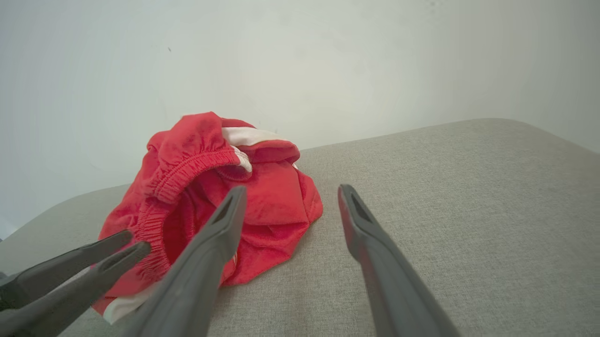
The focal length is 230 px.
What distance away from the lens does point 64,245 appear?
317 mm

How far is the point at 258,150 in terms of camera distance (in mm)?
223

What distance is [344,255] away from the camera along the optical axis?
206 mm

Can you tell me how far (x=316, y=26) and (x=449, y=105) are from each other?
13.79 inches

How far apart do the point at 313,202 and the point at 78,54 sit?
708mm

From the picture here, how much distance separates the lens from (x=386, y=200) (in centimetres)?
25.5

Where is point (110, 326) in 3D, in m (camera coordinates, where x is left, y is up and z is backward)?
(0.178, -0.128, -0.198)

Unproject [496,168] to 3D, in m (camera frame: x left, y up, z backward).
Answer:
(-0.231, 0.022, -0.268)

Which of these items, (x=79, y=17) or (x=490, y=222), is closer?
(x=490, y=222)

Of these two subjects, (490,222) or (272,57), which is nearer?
(490,222)

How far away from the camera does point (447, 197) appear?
0.24 meters

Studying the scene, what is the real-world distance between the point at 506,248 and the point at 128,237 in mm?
312

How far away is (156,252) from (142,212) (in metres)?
0.04

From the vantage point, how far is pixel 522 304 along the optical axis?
0.485ft

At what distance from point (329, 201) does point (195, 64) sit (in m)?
0.48

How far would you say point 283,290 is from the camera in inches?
7.57

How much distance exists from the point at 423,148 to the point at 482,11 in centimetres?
35.0

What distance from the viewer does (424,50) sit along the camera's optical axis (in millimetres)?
477

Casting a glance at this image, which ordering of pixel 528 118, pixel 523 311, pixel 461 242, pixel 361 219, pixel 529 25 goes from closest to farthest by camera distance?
1. pixel 361 219
2. pixel 523 311
3. pixel 461 242
4. pixel 529 25
5. pixel 528 118

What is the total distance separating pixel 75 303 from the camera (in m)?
0.12

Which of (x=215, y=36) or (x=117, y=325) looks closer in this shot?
(x=117, y=325)

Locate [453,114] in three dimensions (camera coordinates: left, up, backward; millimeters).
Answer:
(-356, 173, -539)

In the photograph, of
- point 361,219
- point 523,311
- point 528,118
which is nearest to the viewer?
point 361,219
